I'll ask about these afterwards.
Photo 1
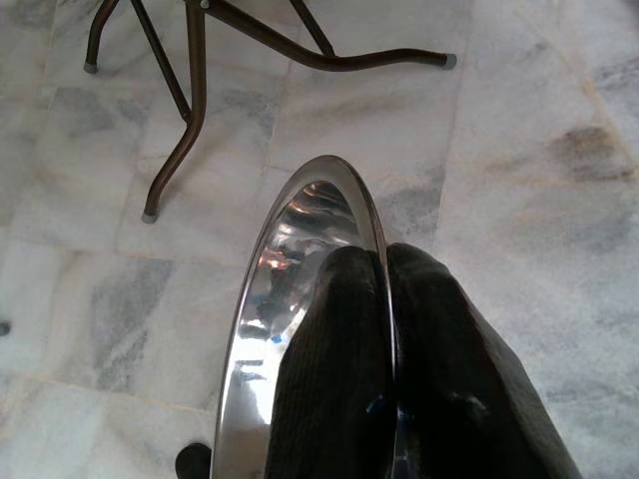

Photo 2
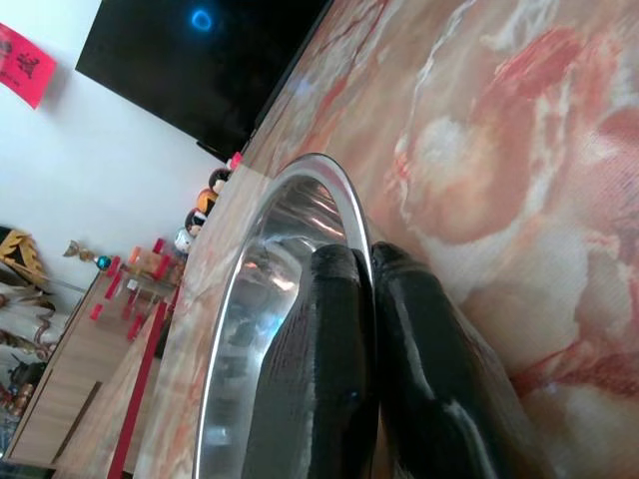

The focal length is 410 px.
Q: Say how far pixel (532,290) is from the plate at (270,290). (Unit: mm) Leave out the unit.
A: 128
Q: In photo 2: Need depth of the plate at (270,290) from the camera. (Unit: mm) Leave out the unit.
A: 209
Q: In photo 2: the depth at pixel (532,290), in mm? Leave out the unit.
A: 117
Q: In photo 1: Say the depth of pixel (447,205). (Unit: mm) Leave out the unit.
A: 674
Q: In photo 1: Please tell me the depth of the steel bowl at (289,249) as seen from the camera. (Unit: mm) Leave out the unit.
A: 198
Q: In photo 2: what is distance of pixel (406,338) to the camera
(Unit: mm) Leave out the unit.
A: 64
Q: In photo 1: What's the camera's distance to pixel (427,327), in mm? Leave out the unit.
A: 63
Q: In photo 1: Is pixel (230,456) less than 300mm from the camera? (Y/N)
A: Y.
